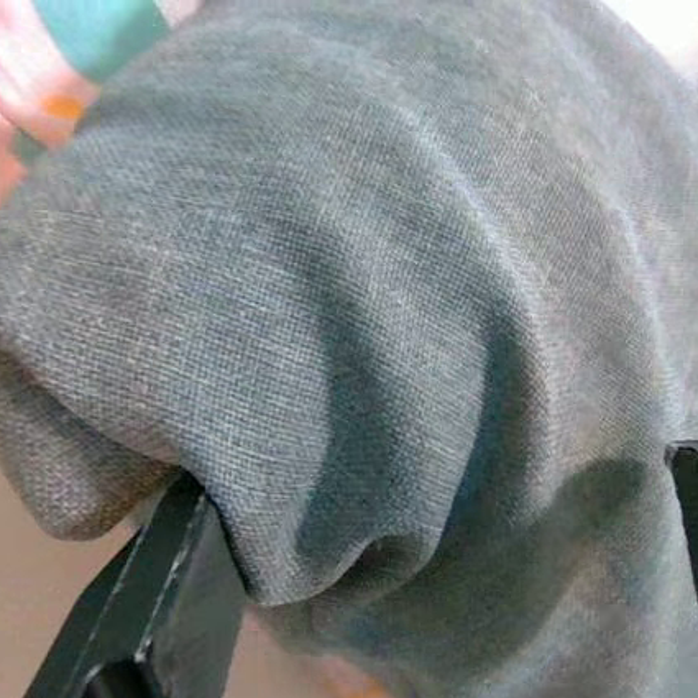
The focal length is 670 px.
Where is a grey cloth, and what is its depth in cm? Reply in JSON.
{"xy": [434, 329], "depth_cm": 9.7}
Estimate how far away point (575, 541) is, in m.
0.117
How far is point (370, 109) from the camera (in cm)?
10.0
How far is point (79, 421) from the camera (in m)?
0.088
